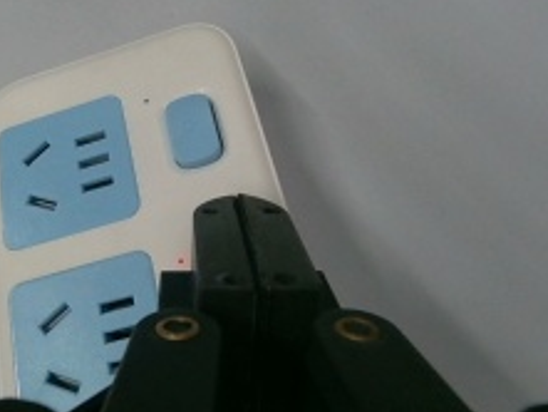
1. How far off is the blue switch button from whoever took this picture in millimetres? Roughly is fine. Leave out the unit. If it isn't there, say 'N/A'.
123
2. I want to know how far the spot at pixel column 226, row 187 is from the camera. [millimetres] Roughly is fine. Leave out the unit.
119
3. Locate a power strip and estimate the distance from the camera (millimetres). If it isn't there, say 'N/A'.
column 65, row 189, 121 mm
